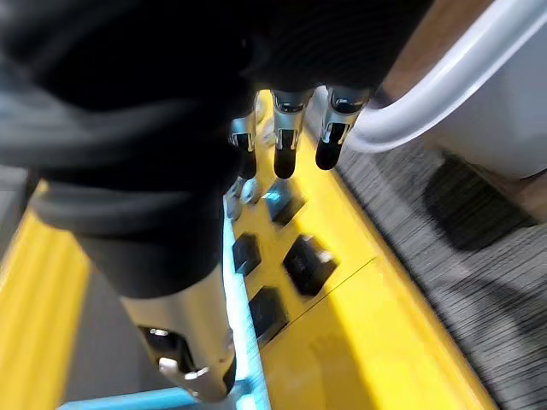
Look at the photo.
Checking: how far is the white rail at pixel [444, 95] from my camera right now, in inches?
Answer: 6.7 inches
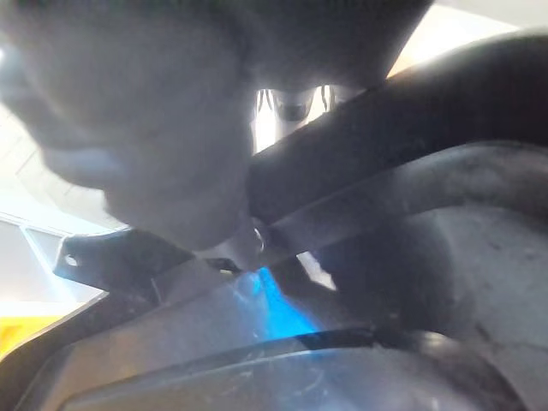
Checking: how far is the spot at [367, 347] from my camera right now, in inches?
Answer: 2.9 inches
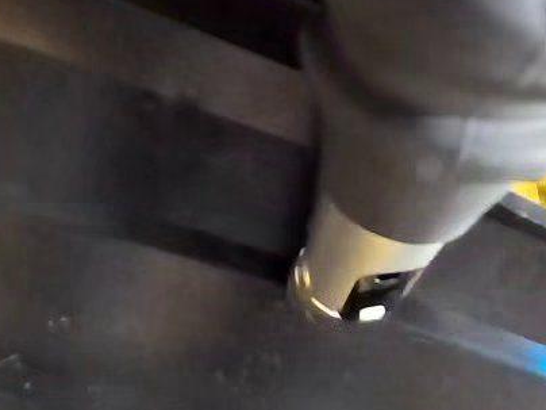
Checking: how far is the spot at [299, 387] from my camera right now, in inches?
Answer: 4.8 inches
